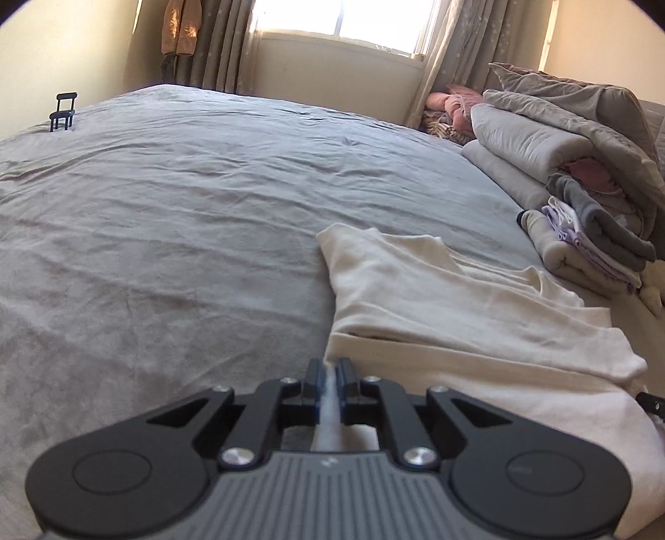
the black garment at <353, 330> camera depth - Black garment not visible
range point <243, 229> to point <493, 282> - 25 cm
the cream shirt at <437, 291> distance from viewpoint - 23 cm
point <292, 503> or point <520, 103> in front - Point <292, 503>
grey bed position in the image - <166, 208>
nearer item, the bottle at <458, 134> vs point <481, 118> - Not in frame
